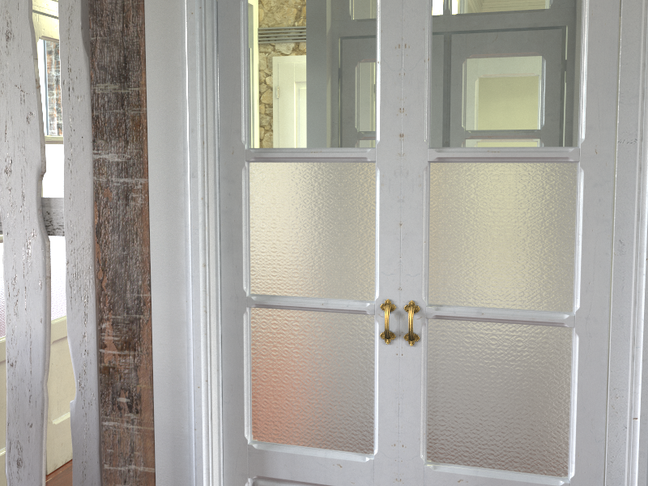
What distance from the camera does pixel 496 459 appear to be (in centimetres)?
190

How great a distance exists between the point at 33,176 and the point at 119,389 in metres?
0.70

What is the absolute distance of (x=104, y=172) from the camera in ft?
6.78

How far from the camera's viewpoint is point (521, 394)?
6.11 ft

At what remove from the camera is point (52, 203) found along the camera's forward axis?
86.6 inches

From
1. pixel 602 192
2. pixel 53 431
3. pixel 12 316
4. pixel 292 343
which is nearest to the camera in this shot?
pixel 602 192

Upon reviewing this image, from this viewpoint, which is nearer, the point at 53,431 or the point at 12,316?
the point at 12,316

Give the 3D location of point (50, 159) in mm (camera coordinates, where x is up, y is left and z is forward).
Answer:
(395, 1299, 3401)

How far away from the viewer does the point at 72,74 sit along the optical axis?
211 cm

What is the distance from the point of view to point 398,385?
6.35ft

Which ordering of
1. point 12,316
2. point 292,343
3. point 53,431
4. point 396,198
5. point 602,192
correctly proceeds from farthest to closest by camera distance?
point 53,431
point 12,316
point 292,343
point 396,198
point 602,192

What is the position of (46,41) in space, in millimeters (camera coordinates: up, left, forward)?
(944, 1300, 3334)

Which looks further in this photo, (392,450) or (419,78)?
(392,450)

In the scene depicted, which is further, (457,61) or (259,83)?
(259,83)

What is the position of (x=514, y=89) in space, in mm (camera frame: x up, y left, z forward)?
(383, -476, 1775)

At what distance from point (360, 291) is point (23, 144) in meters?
1.13

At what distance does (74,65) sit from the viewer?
6.90ft

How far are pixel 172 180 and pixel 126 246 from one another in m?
0.25

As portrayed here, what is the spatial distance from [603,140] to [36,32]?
260 centimetres

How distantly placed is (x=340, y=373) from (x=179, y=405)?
0.48m

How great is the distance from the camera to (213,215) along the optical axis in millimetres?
2012

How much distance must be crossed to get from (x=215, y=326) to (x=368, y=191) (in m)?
0.58

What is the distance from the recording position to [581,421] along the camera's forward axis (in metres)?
1.81
